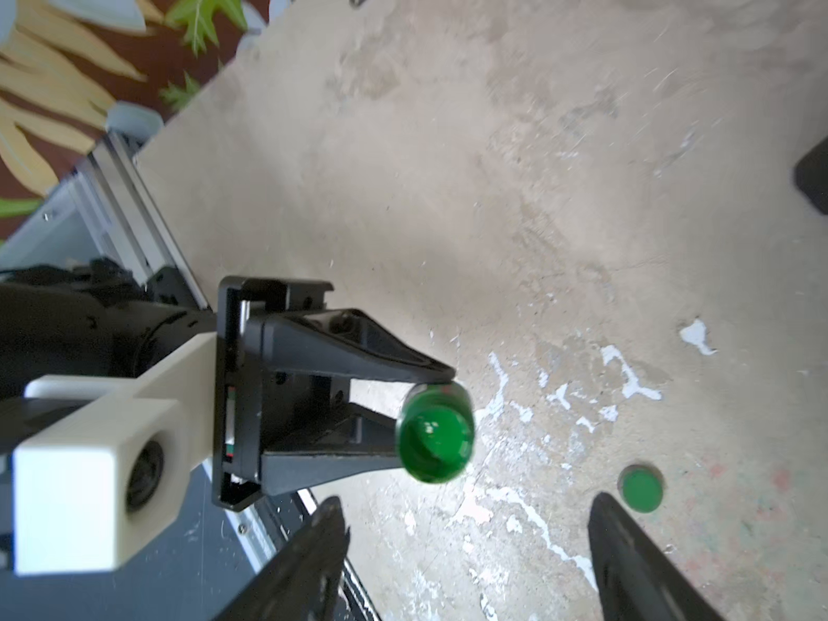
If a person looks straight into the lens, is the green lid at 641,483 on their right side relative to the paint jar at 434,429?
No.
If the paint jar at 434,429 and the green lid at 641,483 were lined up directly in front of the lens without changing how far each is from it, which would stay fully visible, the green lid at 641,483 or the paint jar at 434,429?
The paint jar.
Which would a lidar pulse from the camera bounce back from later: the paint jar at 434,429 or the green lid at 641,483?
The green lid.
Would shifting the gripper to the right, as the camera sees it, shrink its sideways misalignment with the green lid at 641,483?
Yes.
